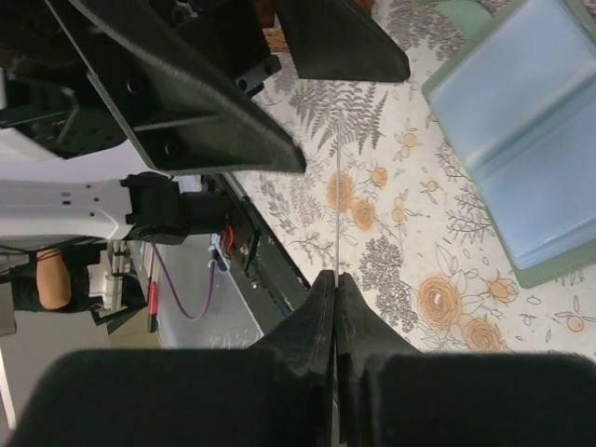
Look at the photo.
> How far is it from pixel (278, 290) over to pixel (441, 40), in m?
0.332 m
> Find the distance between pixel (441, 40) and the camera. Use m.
0.283 m
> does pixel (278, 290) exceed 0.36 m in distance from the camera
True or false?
true
